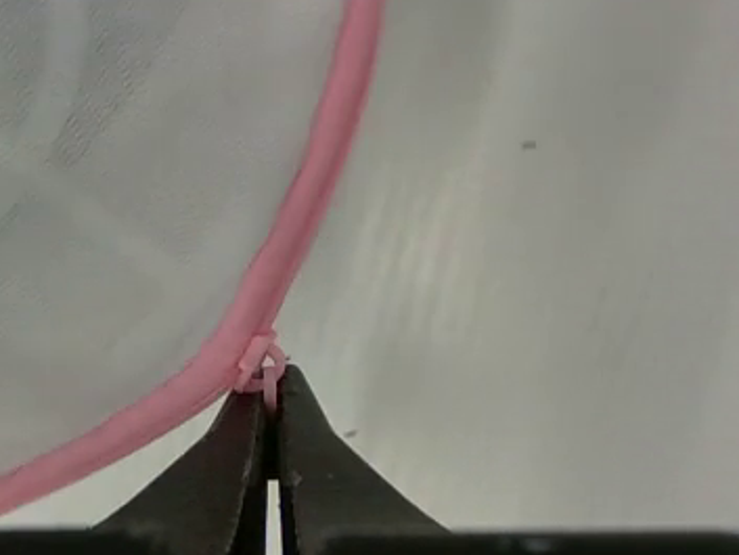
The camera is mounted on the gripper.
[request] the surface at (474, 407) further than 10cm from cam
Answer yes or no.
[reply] yes
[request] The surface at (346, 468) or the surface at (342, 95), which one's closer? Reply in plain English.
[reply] The surface at (342, 95) and the surface at (346, 468) differ in depth, and the closer of them is the surface at (346, 468).
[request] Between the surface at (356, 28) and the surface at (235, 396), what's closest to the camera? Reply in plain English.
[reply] Looking at the surface at (356, 28) and the surface at (235, 396), what sits nearer the lens is the surface at (235, 396).
